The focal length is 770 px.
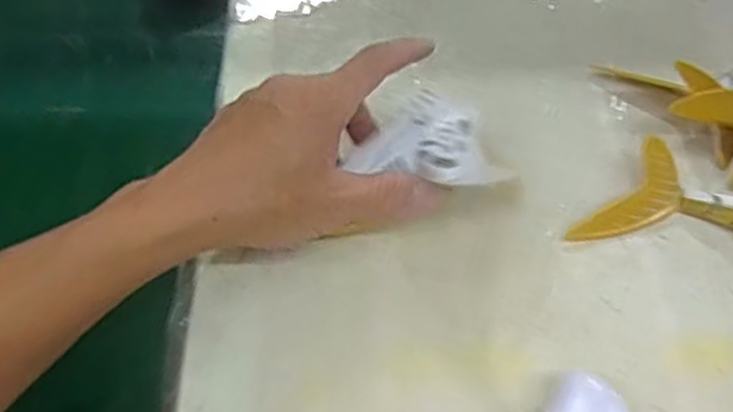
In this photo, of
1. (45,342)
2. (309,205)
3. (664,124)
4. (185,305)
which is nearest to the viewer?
(45,342)

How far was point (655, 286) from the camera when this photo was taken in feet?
1.49

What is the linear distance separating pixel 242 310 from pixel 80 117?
193mm

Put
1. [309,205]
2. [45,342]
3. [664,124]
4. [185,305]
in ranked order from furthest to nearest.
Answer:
1. [664,124]
2. [185,305]
3. [309,205]
4. [45,342]

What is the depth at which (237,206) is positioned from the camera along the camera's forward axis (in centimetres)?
37.7

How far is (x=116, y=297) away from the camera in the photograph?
36.9 cm

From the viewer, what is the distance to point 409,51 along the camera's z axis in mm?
423

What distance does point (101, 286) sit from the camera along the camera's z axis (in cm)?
35.7

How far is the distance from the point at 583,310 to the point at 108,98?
0.35m

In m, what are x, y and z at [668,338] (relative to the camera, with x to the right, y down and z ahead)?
(0.169, 0.073, 0.437)

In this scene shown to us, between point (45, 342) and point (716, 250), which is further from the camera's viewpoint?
point (716, 250)

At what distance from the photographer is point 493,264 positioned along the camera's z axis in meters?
0.46

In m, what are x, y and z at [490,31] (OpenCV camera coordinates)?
(0.094, -0.132, 0.568)

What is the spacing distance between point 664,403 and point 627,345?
0.111 ft

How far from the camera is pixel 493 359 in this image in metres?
0.42

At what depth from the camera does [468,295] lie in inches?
17.56

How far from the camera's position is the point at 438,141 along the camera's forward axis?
423 millimetres

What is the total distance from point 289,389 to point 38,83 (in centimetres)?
29.0

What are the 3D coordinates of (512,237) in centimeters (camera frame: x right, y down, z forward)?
(8.8, 1.8, 46.6)

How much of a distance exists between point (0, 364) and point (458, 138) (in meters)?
0.25

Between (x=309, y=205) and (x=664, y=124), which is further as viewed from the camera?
(x=664, y=124)

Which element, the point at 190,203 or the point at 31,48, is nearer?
the point at 190,203

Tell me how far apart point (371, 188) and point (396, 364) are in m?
0.10
